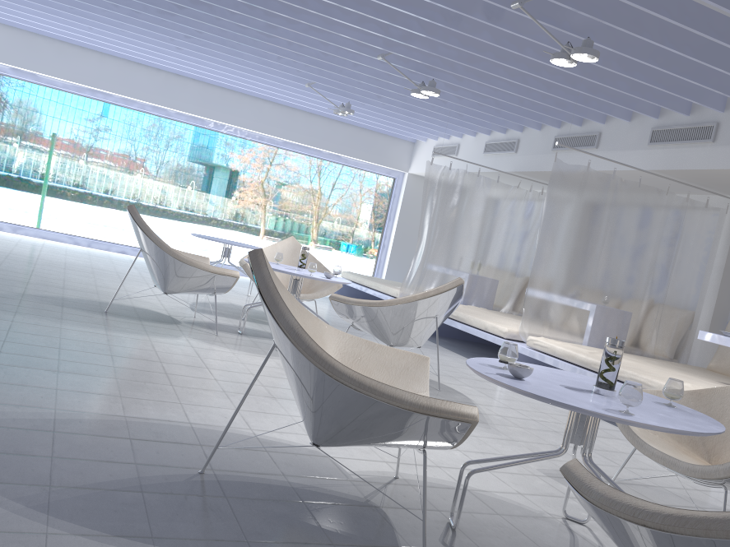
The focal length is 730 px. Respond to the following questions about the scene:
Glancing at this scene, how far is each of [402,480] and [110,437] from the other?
1071mm

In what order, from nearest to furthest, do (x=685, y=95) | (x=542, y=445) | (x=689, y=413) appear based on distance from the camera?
(x=689, y=413), (x=542, y=445), (x=685, y=95)

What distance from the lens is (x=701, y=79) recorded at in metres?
5.16

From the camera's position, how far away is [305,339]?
2.05 m

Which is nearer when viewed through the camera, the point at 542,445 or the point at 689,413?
the point at 689,413

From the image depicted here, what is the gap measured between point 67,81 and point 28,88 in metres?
1.84

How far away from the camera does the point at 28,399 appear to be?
9.02 feet

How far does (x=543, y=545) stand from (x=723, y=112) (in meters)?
4.57

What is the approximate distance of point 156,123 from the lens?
11.2 m

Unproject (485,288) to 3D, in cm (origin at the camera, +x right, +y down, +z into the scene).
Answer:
(140, 17, 844)

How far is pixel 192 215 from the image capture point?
11.6m

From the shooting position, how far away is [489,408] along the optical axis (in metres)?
4.56

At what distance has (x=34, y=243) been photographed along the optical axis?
8.60 meters

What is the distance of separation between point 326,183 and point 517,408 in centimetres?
812

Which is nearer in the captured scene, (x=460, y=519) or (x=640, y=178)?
(x=460, y=519)

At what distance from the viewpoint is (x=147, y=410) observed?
2946mm

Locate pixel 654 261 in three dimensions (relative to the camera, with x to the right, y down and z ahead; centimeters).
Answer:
(257, -11, 646)

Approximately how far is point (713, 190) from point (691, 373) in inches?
75.8

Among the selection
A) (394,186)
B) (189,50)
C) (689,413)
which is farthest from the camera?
(394,186)

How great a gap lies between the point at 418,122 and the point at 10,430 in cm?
760

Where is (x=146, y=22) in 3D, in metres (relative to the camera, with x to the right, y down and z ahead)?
(-2.19, -2.51, 7.36)

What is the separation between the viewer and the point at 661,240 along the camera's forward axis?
645 cm

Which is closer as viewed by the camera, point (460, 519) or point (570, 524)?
point (460, 519)
